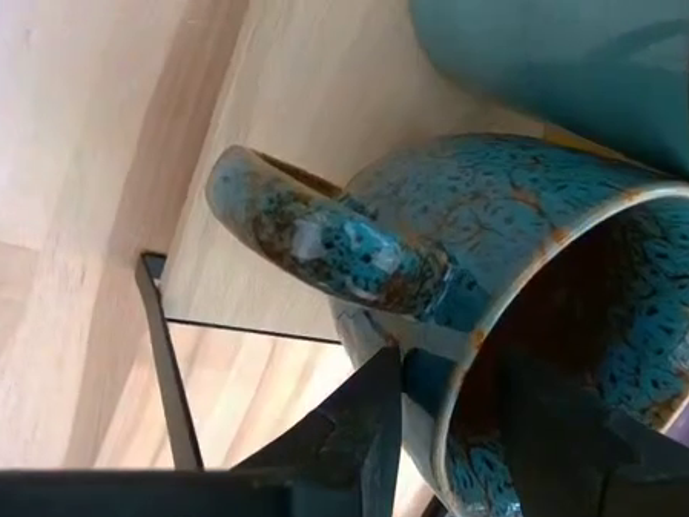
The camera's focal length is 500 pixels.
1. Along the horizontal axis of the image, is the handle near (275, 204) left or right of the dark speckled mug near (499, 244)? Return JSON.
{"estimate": "left"}
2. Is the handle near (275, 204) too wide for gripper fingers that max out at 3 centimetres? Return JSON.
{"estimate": false}
